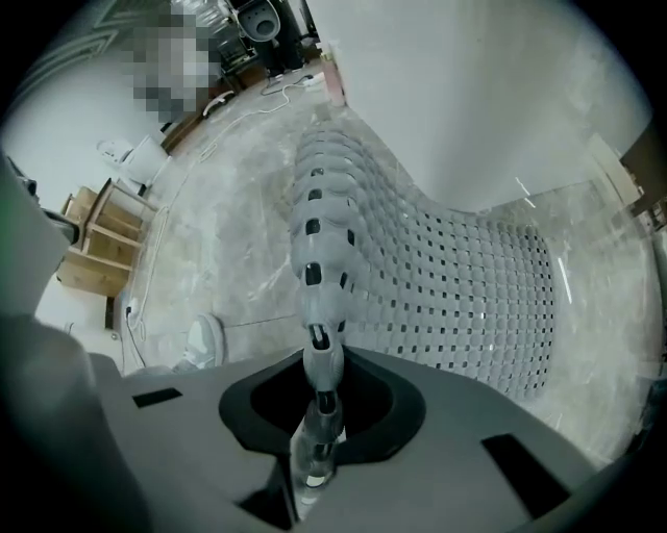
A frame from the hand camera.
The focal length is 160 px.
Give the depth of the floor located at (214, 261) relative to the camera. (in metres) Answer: 0.390 m
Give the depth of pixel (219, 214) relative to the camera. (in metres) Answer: 0.440 m
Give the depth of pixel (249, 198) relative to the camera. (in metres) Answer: 0.416 m
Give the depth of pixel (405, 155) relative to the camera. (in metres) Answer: 0.279 m
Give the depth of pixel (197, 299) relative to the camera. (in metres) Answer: 0.376 m
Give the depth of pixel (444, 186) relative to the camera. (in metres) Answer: 0.235 m
